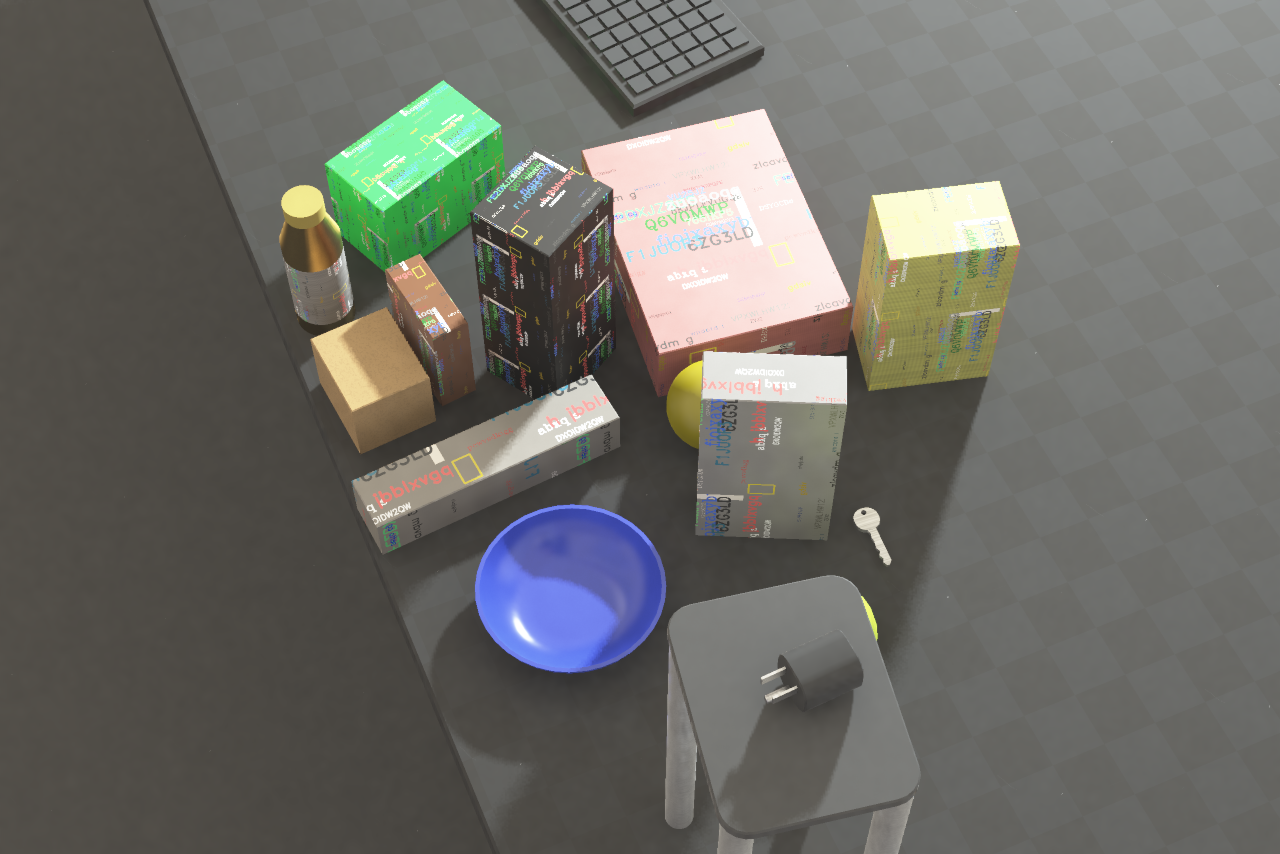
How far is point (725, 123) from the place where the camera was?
160.9cm

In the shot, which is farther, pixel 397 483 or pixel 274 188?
pixel 274 188

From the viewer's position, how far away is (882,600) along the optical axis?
1436 millimetres

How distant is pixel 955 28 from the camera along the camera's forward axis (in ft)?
5.719

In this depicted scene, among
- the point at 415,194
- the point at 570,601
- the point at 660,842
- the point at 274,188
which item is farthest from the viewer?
the point at 274,188

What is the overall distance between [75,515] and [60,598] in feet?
0.336

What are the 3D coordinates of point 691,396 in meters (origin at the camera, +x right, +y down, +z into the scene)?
(0.037, -0.022, 1.459)

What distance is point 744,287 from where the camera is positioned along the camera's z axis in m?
1.519

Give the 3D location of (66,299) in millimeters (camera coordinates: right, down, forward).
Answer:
(-668, -148, 2378)

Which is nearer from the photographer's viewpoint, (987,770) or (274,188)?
(987,770)

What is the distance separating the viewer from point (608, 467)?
1498mm

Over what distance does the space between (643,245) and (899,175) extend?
0.244 m

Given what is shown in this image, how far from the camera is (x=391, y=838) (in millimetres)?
2011

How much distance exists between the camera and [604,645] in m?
1.410

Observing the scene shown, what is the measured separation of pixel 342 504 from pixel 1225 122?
1027mm

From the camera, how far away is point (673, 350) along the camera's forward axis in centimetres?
148.8

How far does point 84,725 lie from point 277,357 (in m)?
0.484

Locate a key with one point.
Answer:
(871, 527)
